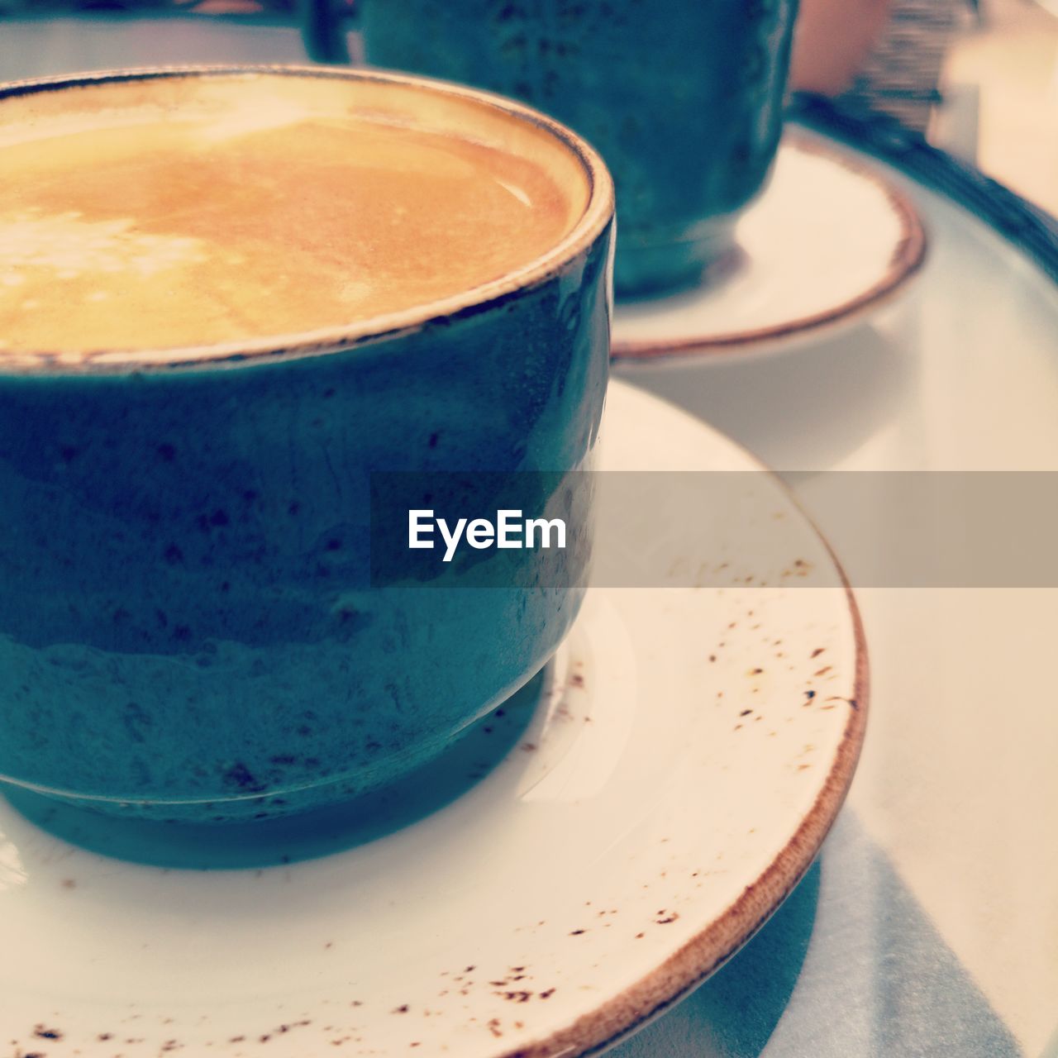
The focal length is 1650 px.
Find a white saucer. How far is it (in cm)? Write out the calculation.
Location: (788, 264)
Opposite edges: (621, 363), (903, 193)
Span in the image = sqrt((903 - 621)^2 + (363 - 193)^2) = 329 px
True span ≈ 6.8 cm
Distance from the camera = focal length * true span / span in the image = 1650 * 6.8 / 329 = 34.1 cm
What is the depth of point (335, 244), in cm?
22.7
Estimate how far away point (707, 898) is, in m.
0.21
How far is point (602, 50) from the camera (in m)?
0.30
